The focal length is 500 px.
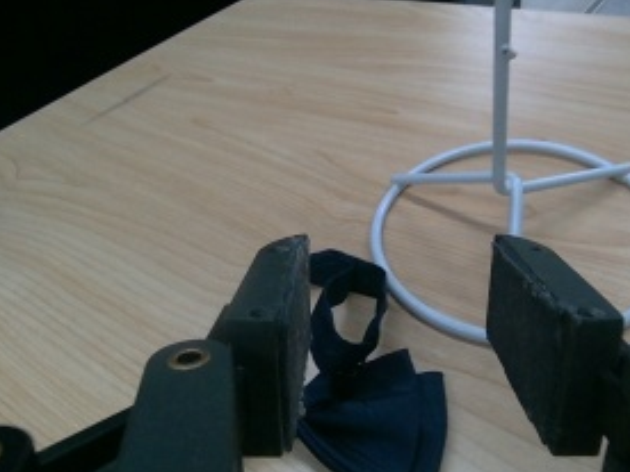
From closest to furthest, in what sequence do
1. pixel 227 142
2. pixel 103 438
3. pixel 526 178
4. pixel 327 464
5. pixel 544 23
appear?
pixel 103 438 → pixel 327 464 → pixel 526 178 → pixel 227 142 → pixel 544 23

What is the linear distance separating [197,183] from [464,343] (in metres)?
0.194

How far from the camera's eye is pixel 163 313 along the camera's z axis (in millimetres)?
238

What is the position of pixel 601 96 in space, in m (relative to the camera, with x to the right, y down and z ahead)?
(0.176, -0.086, 0.291)

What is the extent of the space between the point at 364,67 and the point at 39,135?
0.260 m

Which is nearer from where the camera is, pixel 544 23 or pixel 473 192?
pixel 473 192

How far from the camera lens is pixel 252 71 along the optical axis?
0.423m

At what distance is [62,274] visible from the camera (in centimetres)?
27.6

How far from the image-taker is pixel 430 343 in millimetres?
193

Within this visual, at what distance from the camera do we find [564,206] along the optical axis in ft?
0.756

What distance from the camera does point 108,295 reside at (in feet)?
0.838

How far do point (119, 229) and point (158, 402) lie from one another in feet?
0.829

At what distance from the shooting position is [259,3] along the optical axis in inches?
21.87

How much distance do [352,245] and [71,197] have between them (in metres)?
0.197

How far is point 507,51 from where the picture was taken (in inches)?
6.53

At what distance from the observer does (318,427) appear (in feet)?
0.546

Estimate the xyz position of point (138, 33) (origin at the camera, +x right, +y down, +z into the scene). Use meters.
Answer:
(-0.355, -0.411, 1.052)

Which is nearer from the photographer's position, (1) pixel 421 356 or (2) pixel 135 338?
(1) pixel 421 356

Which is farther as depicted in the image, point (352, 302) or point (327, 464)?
point (352, 302)

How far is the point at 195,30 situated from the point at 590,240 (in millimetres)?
457

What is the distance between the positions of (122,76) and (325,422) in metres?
0.412

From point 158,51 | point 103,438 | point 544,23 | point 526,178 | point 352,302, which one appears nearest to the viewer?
point 103,438

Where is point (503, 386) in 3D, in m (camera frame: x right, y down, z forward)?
(0.068, 0.055, 0.173)
